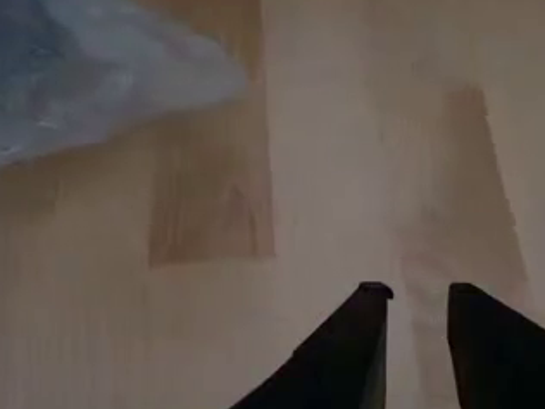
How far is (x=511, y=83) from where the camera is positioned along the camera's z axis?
0.214 meters

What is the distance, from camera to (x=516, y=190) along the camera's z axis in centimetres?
19.5

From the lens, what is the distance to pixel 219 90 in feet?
0.739

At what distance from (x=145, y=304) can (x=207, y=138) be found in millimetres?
65

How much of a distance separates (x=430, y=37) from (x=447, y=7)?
0.061 ft

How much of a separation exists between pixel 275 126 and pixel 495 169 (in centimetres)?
8.5

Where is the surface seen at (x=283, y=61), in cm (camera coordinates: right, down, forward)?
(0.5, -5.8, 22.8)

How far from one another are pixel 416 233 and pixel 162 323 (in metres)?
0.090

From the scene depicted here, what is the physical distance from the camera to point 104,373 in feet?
0.603

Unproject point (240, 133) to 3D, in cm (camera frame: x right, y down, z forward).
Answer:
(-1.1, -2.7, 21.6)

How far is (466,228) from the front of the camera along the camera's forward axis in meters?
0.191

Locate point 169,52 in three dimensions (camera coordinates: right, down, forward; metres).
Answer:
(-0.040, -0.061, 0.234)

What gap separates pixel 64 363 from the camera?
0.612ft

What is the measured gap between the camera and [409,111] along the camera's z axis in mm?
213

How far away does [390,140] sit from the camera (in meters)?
0.208

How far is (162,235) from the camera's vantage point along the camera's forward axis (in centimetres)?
20.1

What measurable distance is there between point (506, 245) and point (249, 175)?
0.096 meters

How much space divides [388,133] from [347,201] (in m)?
0.033
